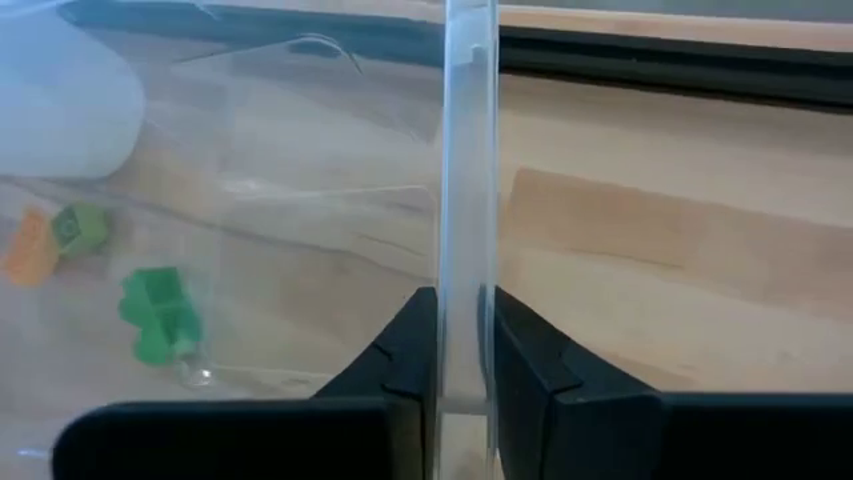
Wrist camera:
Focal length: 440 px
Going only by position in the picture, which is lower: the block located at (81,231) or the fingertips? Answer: The fingertips
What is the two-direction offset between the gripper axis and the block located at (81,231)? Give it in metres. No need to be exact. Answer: 0.30 metres to the left and 0.07 metres down
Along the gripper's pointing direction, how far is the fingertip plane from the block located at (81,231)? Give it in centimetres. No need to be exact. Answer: Approximately 25 centimetres
